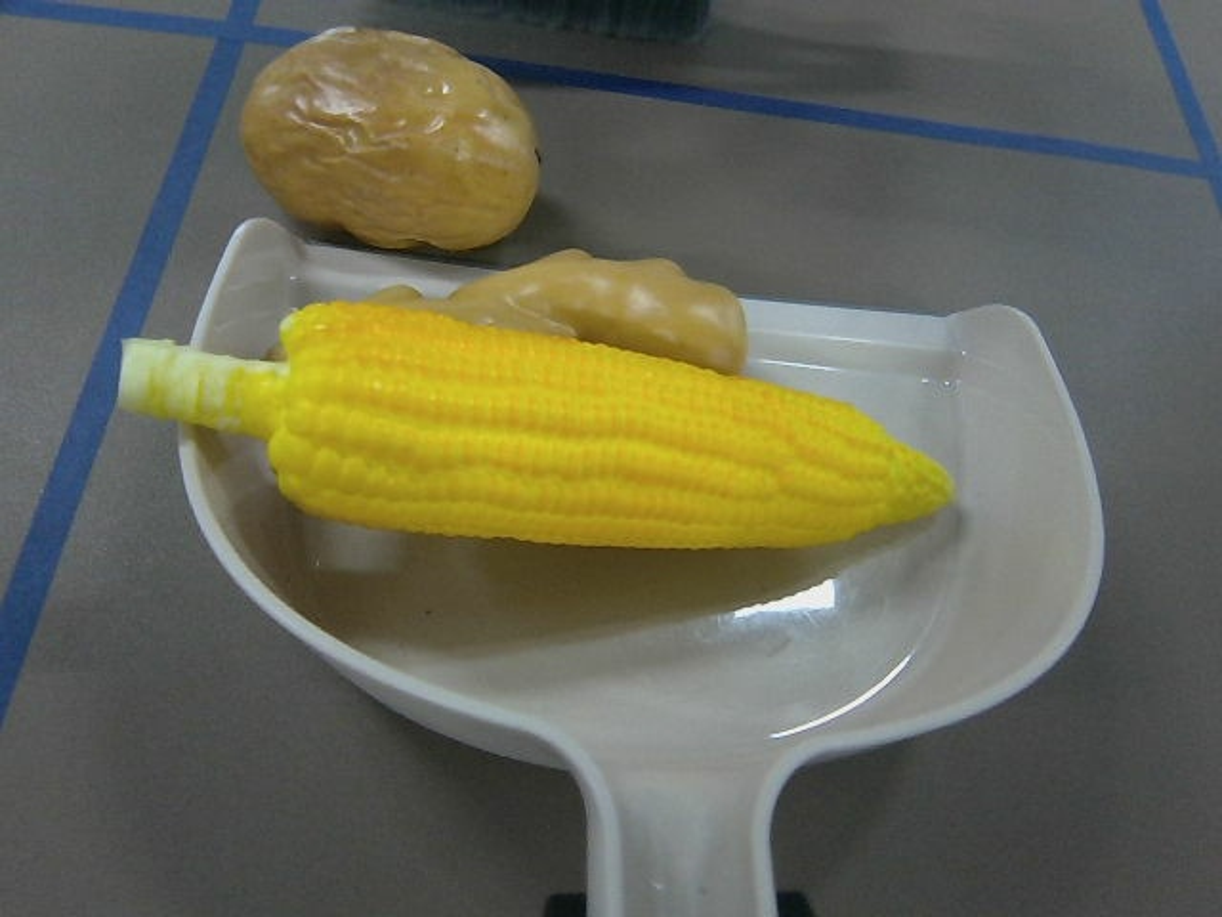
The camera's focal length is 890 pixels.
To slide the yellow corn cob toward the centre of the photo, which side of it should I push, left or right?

left

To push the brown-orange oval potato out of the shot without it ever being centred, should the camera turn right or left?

right

